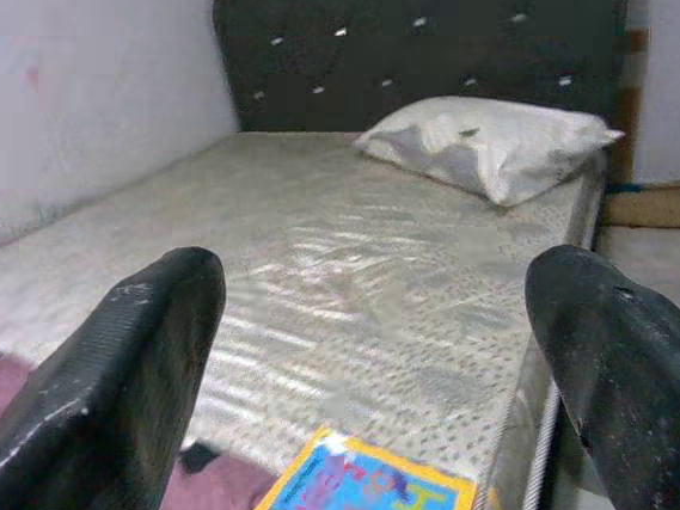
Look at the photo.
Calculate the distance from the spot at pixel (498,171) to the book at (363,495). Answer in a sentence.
It's about 70.7 centimeters.
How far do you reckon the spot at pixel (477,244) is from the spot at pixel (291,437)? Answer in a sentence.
The distance is about 50.4 centimeters.
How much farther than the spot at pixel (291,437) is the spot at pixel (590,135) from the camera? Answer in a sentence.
It's 45.1 centimeters farther away.
